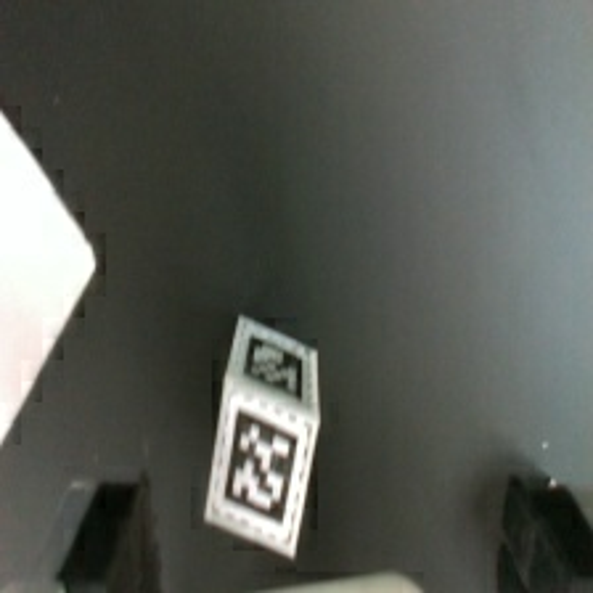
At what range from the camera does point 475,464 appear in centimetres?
16.7

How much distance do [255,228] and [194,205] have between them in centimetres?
2.2

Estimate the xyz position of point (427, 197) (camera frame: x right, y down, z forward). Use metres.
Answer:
(0.045, -0.019, 0.148)

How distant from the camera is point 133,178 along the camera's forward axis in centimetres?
14.8

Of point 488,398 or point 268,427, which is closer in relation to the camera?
point 268,427

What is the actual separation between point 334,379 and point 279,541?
4.1 centimetres

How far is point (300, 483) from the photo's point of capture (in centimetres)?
13.5

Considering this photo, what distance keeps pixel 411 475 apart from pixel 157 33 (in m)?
0.132

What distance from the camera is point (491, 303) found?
0.155 m

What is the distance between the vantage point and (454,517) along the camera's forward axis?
0.172m

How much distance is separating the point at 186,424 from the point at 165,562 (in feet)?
0.124

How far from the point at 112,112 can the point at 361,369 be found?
0.338ft

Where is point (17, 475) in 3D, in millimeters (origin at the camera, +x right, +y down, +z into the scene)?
(-115, 42, 169)

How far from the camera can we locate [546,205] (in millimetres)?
149

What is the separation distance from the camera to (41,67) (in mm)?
141

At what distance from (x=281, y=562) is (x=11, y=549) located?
0.114 m

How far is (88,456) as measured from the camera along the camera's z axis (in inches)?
6.60

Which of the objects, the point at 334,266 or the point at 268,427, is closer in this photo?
the point at 268,427

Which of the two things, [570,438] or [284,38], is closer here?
[284,38]

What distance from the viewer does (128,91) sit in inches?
5.61

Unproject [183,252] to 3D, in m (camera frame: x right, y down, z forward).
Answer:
(-0.043, -0.008, 0.153)
